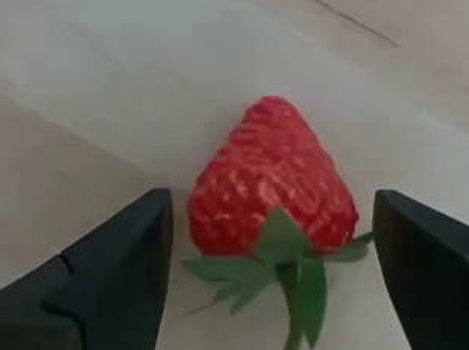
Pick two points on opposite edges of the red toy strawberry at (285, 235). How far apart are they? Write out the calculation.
Real size ~ 3.3 cm
Endpoints: (213, 283), (349, 194)
Apparent size = sqrt((349 - 213)**2 + (283 - 194)**2) = 163 px
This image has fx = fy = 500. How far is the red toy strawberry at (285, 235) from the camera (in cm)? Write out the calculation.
Depth = focal length * real size / apparent size = 500 * 3.3 / 163 = 10.1 cm
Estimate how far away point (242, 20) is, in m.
0.111
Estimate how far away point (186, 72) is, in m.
0.110
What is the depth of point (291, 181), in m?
0.097
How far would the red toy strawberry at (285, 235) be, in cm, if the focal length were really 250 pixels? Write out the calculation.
Depth = focal length * real size / apparent size = 250 * 3.3 / 163 = 5.1 cm
